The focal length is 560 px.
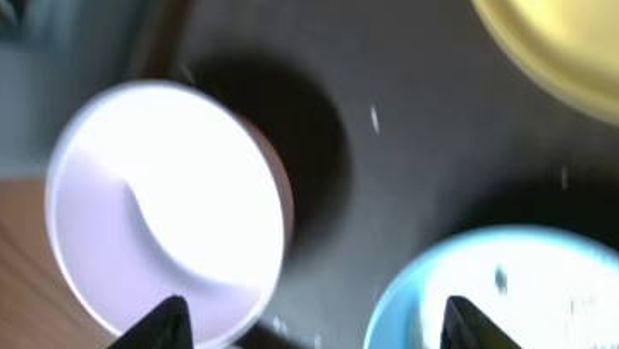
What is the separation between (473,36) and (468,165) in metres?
0.057

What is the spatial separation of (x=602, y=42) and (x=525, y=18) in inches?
1.25

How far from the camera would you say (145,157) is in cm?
28.6

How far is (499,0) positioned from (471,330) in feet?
0.602

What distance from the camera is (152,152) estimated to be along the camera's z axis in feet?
0.929

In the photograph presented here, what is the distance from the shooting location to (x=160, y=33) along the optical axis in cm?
28.1

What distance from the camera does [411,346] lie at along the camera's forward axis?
0.256m

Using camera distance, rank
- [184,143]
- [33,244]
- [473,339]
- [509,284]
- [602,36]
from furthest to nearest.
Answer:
[33,244] → [184,143] → [509,284] → [602,36] → [473,339]

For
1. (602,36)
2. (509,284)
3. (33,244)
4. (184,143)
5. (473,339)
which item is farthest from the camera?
(33,244)

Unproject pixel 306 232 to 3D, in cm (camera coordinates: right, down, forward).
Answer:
(-0.1, 2.8, 27.8)

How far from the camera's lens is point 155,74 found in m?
0.288

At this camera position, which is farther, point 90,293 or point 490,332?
point 90,293

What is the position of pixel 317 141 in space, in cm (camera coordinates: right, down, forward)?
(0.4, -1.6, 26.9)

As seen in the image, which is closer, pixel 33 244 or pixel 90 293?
pixel 90 293

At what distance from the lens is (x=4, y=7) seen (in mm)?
213

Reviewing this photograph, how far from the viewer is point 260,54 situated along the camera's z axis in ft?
0.889

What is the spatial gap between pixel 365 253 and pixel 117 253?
0.419 feet

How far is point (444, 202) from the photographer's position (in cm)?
25.4

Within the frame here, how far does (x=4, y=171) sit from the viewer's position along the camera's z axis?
254 mm

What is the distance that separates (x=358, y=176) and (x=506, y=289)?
8.2 centimetres

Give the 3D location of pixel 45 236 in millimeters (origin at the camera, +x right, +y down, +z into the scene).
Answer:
(-155, 36, 330)

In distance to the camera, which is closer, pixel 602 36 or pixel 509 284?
pixel 602 36

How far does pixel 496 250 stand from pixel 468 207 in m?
0.022
